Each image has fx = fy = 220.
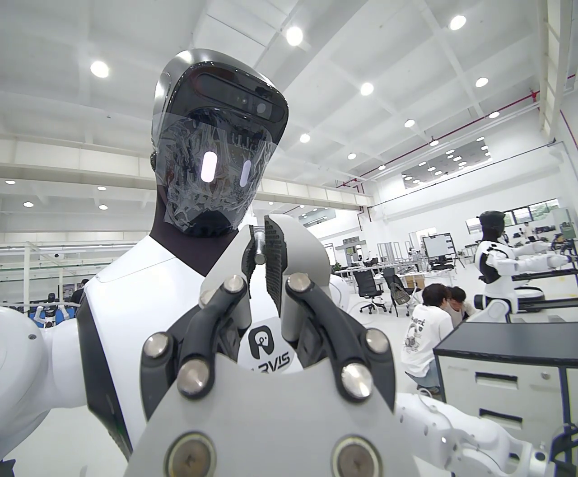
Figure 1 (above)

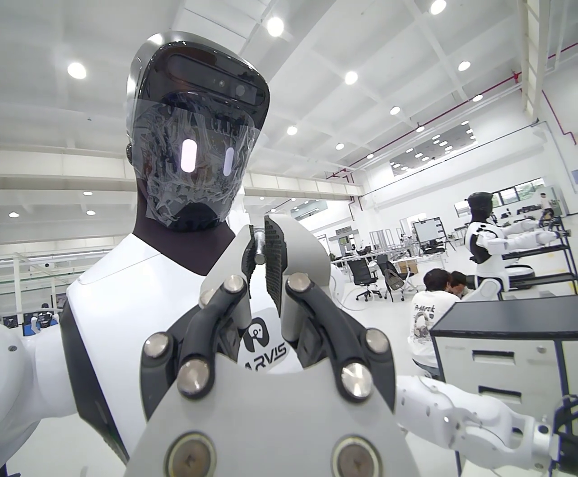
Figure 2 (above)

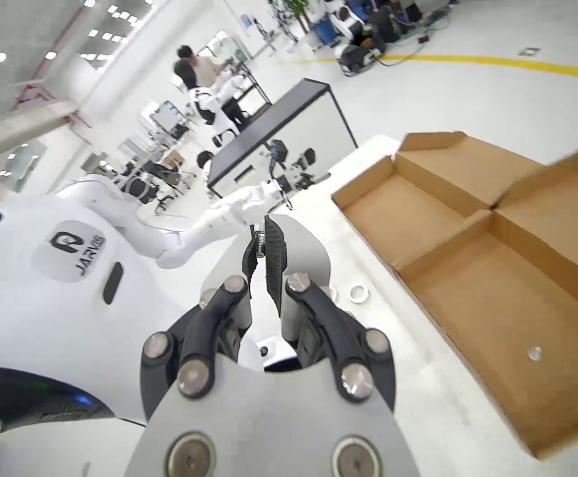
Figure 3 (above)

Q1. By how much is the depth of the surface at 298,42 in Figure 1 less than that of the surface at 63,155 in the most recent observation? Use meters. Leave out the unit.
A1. 1.51

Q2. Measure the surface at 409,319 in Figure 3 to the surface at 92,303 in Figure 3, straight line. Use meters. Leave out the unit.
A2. 0.53

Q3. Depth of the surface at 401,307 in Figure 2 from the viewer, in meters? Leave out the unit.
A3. 3.20

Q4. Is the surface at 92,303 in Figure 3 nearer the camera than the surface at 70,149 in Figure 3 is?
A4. yes

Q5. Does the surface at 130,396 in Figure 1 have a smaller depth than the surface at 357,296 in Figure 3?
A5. yes

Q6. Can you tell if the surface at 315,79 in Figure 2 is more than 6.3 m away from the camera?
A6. no

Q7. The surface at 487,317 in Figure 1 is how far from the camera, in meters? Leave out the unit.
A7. 1.28

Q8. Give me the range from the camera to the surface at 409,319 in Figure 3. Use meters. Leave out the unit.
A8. 0.42

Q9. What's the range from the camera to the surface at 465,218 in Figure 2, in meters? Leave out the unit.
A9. 4.36

